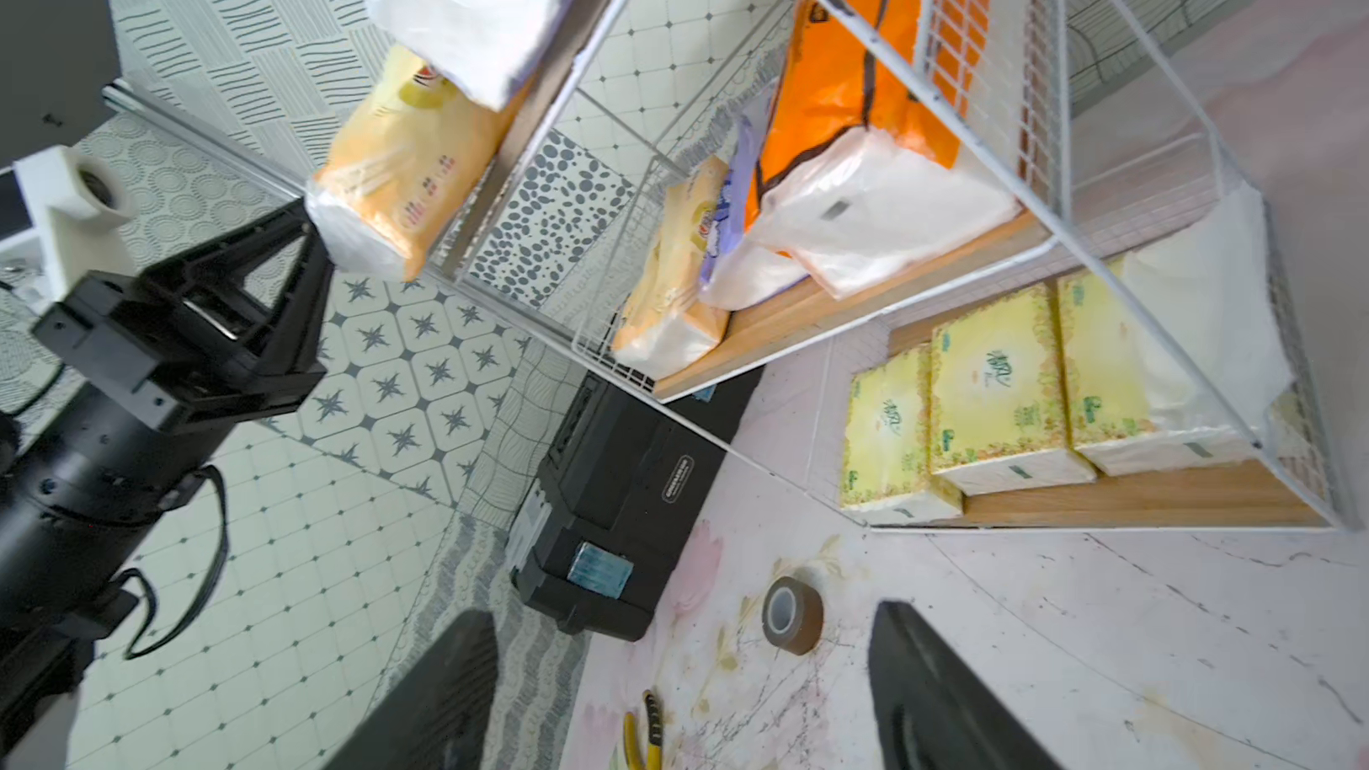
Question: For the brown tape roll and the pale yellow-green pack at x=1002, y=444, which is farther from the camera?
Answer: the brown tape roll

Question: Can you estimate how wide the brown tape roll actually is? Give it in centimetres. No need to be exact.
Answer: roughly 6 centimetres

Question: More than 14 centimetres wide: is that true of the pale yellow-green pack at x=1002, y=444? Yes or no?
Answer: no

